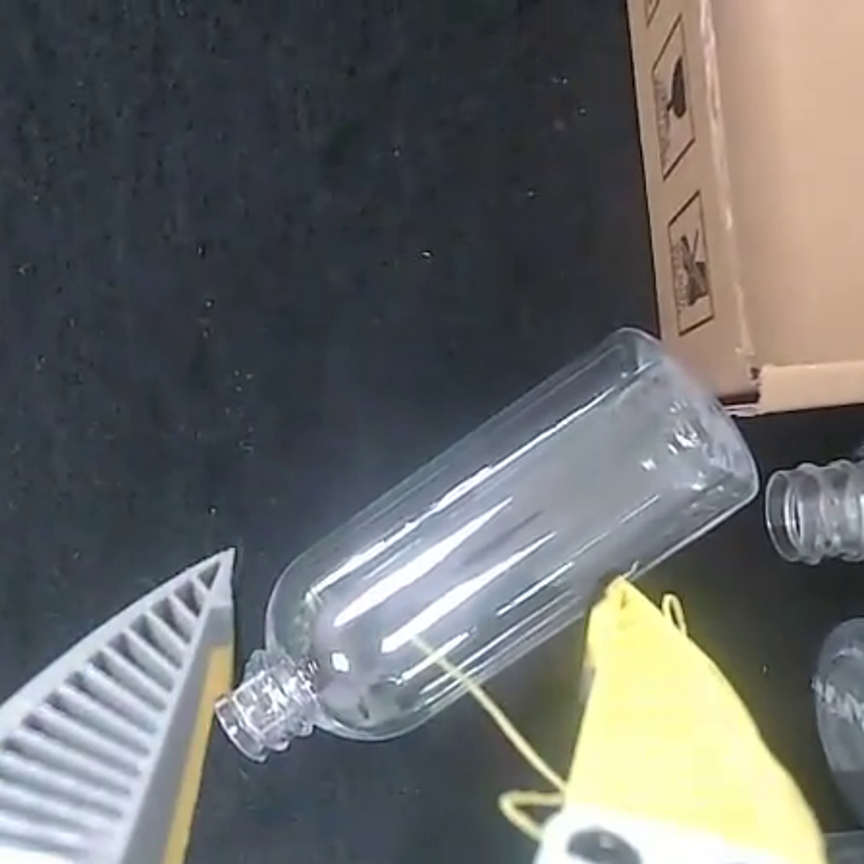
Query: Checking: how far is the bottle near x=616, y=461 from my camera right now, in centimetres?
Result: Roughly 15.2 centimetres from the viewpoint.
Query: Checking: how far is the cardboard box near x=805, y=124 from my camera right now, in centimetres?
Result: Roughly 19.2 centimetres from the viewpoint.
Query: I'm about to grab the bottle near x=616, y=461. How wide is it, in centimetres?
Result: 3.8 centimetres or so.
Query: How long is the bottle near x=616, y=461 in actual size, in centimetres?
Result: Estimated 11.4 centimetres.
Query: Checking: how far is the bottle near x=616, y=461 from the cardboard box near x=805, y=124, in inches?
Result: It comes to 3.9 inches.
